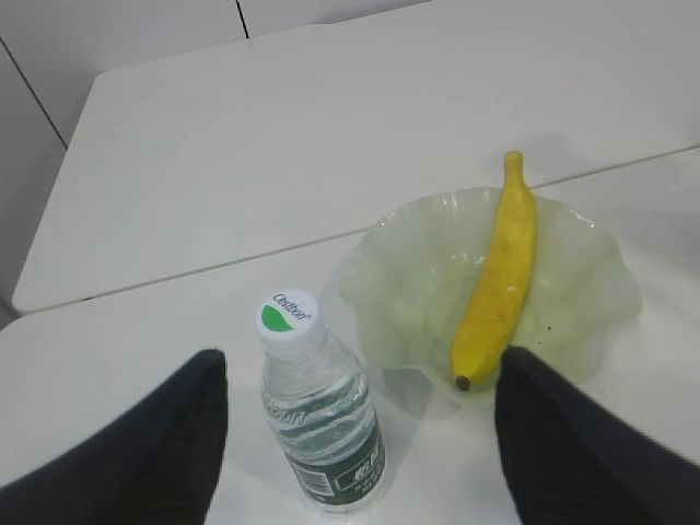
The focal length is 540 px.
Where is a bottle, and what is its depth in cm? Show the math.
Pixel: (323, 421)
Edge pixels: (266, 414), (366, 386)
Size in the image = √((366 - 266)² + (414 - 386)²) = 104 px
Actual size ≈ 5.5 cm
Depth = focal length · actual size / size in the image = 540 · 5.5 / 104 = 28.6 cm
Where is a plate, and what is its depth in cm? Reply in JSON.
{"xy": [596, 279], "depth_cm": 41.7}
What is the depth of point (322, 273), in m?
0.522
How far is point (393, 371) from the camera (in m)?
0.428
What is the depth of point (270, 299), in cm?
25.9
